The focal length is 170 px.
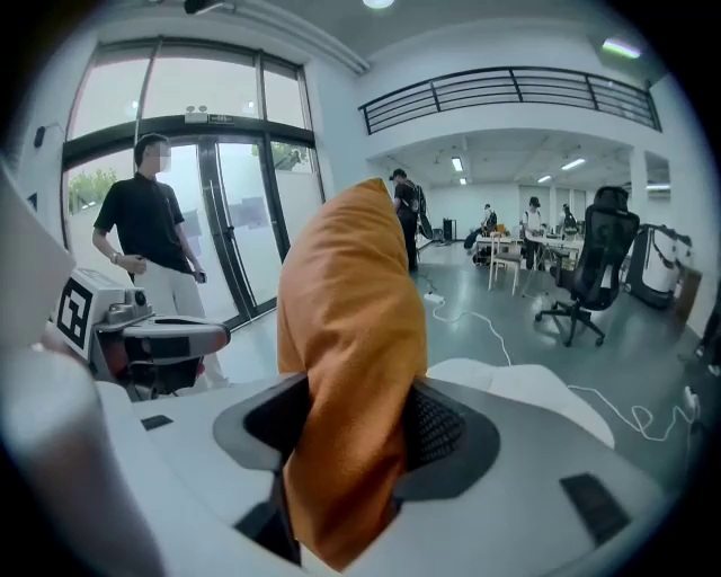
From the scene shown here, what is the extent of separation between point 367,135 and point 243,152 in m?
2.646

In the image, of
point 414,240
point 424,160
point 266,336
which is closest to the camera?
point 266,336

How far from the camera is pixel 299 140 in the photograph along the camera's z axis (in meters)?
2.159

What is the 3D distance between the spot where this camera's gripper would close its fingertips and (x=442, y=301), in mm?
1945

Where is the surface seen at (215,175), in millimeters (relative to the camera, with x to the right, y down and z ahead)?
(-1672, -1364, 1415)

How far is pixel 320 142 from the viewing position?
2338 mm

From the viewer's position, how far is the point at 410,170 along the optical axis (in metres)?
4.785

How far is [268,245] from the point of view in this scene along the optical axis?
2.194 m

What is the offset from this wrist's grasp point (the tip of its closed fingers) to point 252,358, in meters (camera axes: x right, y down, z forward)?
(-0.961, 0.572, 1.258)

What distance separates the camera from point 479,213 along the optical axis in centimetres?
560.1

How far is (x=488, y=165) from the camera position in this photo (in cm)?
369.7

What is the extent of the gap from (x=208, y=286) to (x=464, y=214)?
8.051 m

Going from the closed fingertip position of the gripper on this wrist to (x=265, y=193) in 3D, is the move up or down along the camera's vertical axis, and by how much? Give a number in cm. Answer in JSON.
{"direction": "up", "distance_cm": 141.4}

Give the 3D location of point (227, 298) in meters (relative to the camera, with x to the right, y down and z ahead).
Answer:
(-1.624, 0.086, 1.808)

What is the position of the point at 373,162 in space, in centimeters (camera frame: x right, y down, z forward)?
(34.7, -288.3, 328.6)

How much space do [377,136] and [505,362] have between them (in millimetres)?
4104

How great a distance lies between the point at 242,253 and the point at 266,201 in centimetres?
80.2

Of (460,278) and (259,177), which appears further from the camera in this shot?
(460,278)

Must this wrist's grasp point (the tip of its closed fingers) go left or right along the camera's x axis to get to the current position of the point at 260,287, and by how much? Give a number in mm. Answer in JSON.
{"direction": "left", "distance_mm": 1341}

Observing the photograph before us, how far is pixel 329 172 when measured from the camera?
252.5cm

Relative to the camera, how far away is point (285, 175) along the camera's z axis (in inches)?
86.35

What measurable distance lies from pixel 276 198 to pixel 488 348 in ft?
9.685

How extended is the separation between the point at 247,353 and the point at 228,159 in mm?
2296

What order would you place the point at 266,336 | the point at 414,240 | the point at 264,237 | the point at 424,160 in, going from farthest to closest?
1. the point at 424,160
2. the point at 414,240
3. the point at 264,237
4. the point at 266,336

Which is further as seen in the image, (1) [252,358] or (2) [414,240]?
(2) [414,240]

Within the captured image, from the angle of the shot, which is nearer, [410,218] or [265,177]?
[265,177]

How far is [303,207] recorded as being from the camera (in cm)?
256.1
